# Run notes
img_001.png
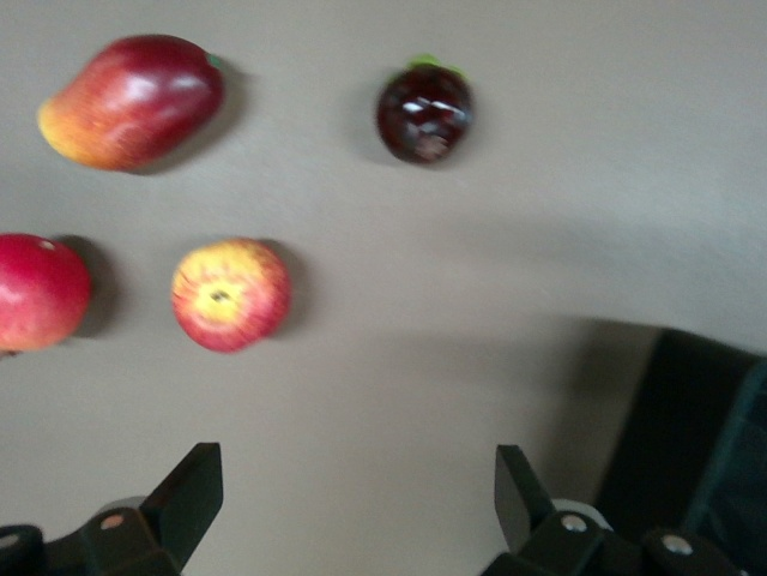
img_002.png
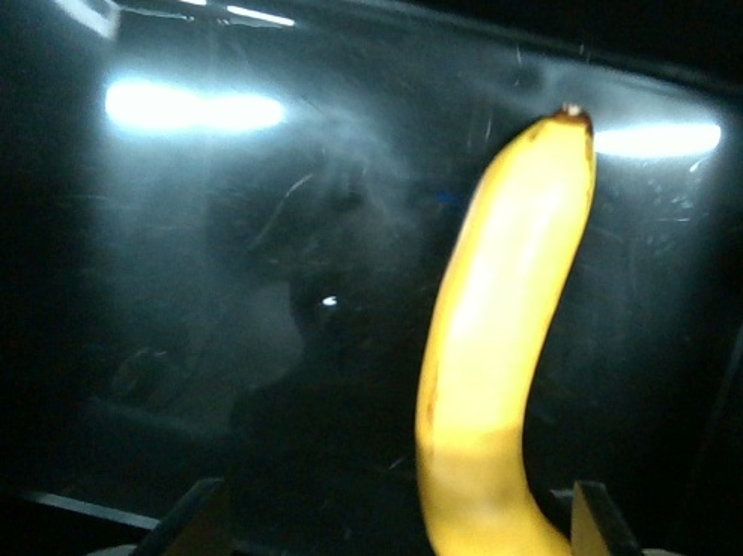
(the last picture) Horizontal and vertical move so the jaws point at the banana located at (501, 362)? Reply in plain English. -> Before approaching the banana located at (501, 362), the arm must first move 3.0 cm to the right and 3.9 cm up.
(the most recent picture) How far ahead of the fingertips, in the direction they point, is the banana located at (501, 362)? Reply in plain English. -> Along where the gripper points, the separation between its tips and the banana located at (501, 362) is 1.8 cm.
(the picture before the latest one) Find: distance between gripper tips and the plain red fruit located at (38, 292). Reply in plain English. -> From the fingertips, the distance to the plain red fruit located at (38, 292) comes to 25.5 cm.
